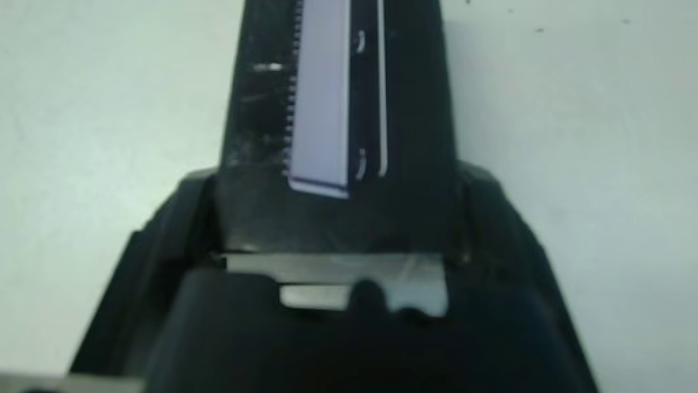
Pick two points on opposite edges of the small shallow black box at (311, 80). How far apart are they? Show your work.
Real size ≈ 5.5 cm
Edges: (233, 80), (447, 80)
Apparent size = 447 - 233 = 214 px
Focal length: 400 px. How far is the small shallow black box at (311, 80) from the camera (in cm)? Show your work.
Distance = focal length · real size / apparent size = 400 · 5.5 / 214 = 10.3 cm
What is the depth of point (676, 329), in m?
0.143
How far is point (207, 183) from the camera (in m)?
0.095
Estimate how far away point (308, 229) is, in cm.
8.8
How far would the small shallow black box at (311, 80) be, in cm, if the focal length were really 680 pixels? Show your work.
Distance = focal length · real size / apparent size = 680 · 5.5 / 214 = 17.5 cm
